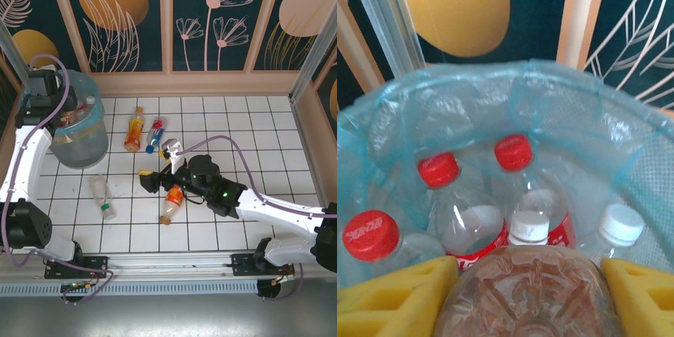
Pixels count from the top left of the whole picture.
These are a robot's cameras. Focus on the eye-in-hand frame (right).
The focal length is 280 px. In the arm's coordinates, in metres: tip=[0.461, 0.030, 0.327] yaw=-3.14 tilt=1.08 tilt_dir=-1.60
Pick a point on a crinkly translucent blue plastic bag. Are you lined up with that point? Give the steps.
Crinkly translucent blue plastic bag: pixel (595, 119)
Where the gripper would land if it went straight down: (527, 271)
Offset right in the image: about 0.050 m
Offset up in the image: about 0.114 m
Image right, in the arm's axes = (cos(yaw), sin(yaw)) = (cos(-3.14), sin(-3.14)) = (-1.000, -0.002)
Image up, in the arm's axes = (-sin(yaw), cos(yaw)) = (0.002, -1.000)
Move = offset right * image right + offset up * image up = 0.050 * (-1.000, -0.002) + 0.114 * (0.002, -1.000) = (-0.050, -0.114) m
New position = tip + move = (0.461, 0.030) + (-0.050, -0.114) = (0.411, -0.084) m
Length of the move = sqrt((-0.050)^2 + (-0.114)^2) = 0.124 m
Lined up (within 0.02 m)? 0.124 >= 0.02, so no
